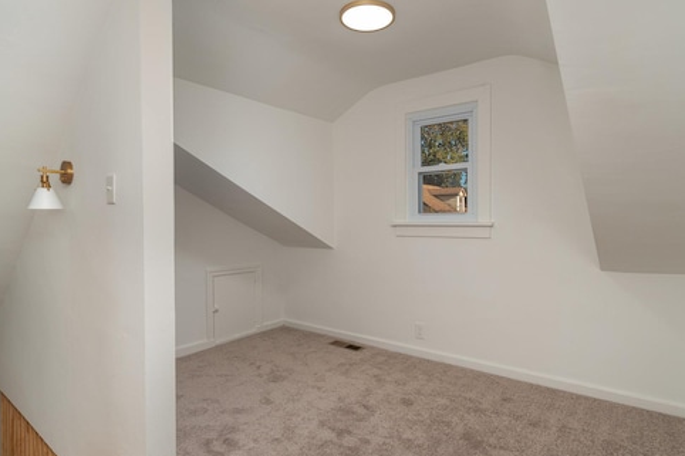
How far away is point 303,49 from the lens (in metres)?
2.54

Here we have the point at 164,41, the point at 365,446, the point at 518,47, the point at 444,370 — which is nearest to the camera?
the point at 164,41

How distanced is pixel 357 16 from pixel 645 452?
2528 millimetres

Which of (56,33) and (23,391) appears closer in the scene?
(56,33)

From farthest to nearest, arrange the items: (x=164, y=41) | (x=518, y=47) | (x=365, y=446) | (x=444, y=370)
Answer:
(x=444, y=370)
(x=518, y=47)
(x=365, y=446)
(x=164, y=41)

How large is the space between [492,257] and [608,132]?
1.37 meters

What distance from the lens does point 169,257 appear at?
5.53ft

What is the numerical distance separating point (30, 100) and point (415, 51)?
2127 millimetres

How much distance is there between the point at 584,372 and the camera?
254cm

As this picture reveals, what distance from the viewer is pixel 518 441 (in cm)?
204

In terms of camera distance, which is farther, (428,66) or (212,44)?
(428,66)

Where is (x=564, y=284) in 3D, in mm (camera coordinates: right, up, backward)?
(1399, -356, -2588)

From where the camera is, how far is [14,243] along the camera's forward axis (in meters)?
2.44

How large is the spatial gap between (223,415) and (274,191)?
5.18 ft

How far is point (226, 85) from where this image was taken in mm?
2703

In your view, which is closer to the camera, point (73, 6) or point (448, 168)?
point (73, 6)

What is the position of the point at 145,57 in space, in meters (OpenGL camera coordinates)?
(-0.77, 0.67, -1.59)

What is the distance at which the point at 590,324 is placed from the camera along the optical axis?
2511 millimetres

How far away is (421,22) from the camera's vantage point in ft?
7.24

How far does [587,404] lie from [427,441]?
108 cm

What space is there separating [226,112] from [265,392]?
1.87 m

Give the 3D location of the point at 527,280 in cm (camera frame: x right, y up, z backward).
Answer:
(122, -35, -272)

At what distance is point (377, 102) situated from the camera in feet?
11.0
